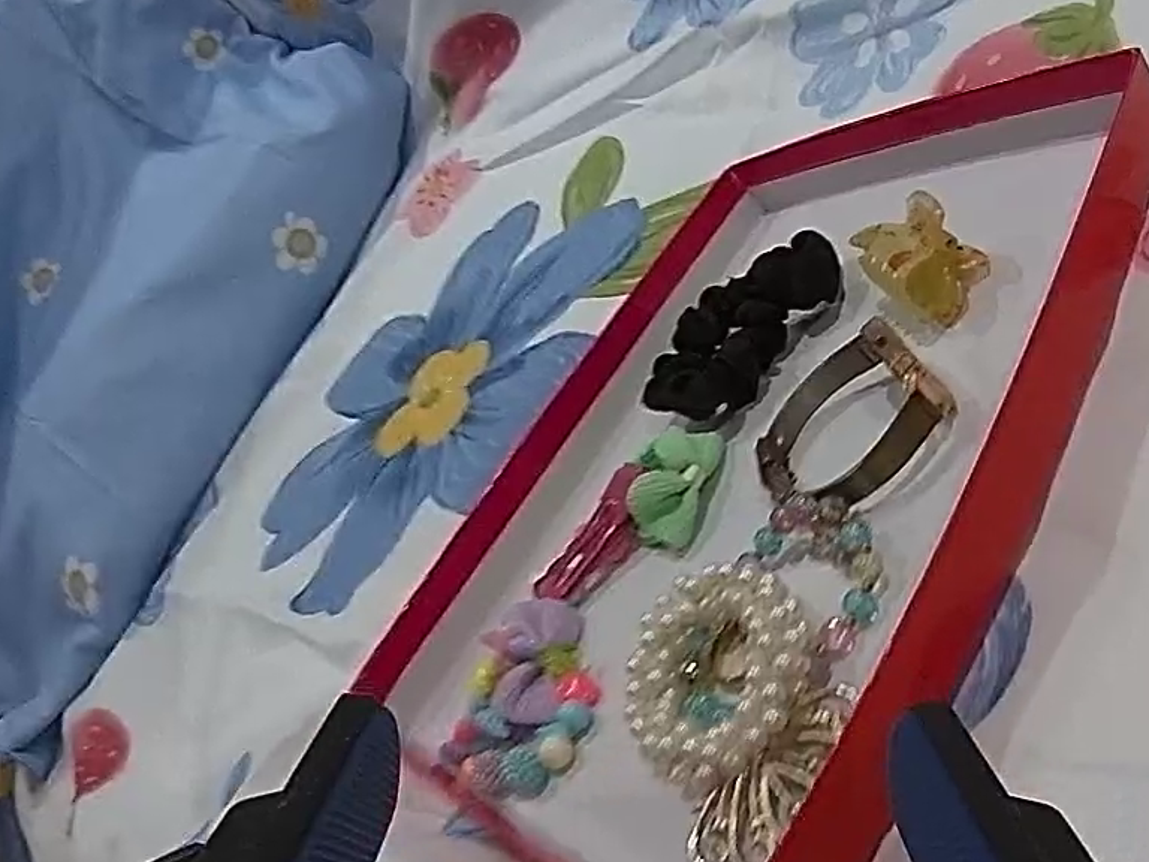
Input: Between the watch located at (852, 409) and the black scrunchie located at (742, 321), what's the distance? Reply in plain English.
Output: It's about 0.067 m.
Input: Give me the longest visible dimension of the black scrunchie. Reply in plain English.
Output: Best guess, 0.085 m.
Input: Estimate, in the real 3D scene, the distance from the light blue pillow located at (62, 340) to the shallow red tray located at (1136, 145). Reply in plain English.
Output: ~0.794 m
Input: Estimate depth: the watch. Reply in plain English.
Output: 0.275 m.
